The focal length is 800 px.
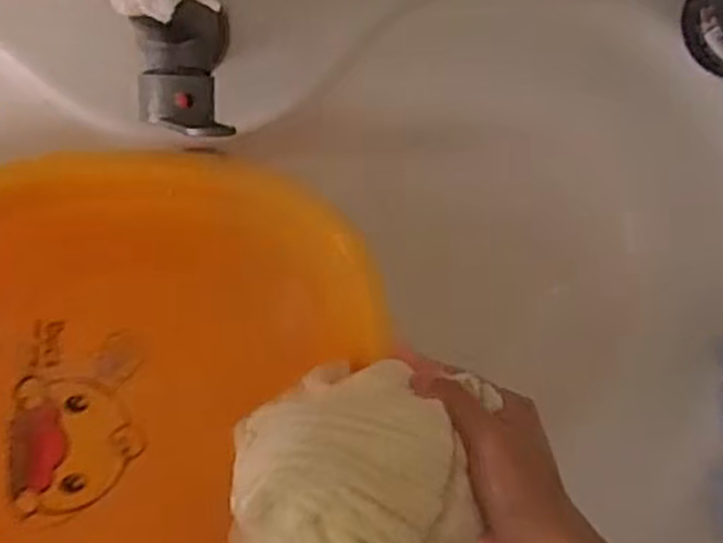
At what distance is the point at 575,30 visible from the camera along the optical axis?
0.559 metres

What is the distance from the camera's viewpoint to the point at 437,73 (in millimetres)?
596

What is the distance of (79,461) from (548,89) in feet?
1.349

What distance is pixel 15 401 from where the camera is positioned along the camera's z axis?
0.509m

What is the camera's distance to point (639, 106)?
56.8cm

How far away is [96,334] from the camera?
0.529 metres

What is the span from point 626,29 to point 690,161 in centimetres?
10.5

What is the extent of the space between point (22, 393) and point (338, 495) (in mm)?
266

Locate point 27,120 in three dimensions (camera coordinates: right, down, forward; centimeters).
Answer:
(-21.9, -9.9, 52.6)

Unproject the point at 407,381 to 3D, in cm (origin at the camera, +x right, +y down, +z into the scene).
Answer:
(2.4, 5.7, 41.5)

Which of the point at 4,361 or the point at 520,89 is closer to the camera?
the point at 4,361

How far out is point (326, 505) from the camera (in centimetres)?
34.3

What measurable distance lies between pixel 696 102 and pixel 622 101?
0.161 feet

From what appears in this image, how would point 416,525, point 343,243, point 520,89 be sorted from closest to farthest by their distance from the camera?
point 416,525
point 343,243
point 520,89

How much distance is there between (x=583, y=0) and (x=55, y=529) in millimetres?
472

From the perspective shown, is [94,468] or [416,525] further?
[94,468]

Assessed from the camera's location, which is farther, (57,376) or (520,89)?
(520,89)

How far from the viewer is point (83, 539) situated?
1.499 ft

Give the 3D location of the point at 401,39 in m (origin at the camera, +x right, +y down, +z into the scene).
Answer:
(0.030, -0.170, 0.584)

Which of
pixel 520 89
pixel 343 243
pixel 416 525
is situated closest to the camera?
pixel 416 525

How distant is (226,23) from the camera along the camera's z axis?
0.510 metres

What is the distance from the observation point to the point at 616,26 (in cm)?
54.9

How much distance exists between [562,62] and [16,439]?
17.59 inches
